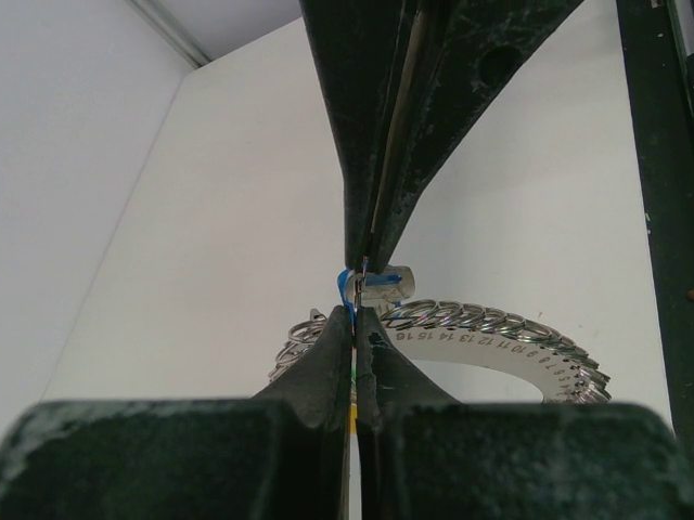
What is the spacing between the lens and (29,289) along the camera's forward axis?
2.061ft

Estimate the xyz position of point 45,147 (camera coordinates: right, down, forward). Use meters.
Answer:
(-0.423, -0.157, 0.664)

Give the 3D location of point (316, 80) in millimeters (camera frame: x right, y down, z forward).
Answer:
(-40, -236, 616)

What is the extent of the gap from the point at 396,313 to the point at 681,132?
29.8 centimetres

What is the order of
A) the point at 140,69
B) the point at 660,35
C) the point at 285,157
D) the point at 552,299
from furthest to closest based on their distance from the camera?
1. the point at 140,69
2. the point at 285,157
3. the point at 660,35
4. the point at 552,299

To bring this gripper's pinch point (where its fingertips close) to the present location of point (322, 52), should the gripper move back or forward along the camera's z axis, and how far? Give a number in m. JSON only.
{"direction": "back", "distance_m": 0.059}

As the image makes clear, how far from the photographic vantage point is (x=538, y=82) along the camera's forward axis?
0.409m

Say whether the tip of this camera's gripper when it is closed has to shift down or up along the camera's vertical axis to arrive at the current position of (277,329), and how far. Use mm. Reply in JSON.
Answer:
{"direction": "down", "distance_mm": 48}

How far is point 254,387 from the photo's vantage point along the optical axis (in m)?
0.427

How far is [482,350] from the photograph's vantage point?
0.548ft

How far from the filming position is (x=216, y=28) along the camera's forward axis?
84.4cm

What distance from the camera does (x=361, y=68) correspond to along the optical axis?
9.2 cm

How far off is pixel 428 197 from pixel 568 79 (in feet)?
0.509

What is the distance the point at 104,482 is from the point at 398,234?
107mm

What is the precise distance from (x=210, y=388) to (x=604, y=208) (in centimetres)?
37.8

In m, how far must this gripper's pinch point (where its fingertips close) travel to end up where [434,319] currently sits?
0.031

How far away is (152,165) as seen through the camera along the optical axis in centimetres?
77.3

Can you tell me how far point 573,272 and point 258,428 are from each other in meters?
0.326

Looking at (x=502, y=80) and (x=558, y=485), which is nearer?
(x=558, y=485)

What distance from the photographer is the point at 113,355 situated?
0.576m

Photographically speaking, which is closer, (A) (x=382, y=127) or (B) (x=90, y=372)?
(A) (x=382, y=127)

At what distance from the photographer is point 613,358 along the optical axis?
0.911 feet

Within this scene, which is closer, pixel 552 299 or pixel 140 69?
pixel 552 299

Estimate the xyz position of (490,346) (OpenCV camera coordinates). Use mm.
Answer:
(51, 31, 165)

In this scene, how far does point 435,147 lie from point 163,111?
840 mm

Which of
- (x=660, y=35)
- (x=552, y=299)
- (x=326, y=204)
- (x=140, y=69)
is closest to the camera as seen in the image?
(x=552, y=299)

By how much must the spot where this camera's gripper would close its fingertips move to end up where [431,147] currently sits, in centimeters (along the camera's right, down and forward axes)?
(1.6, -4.4, -4.4)
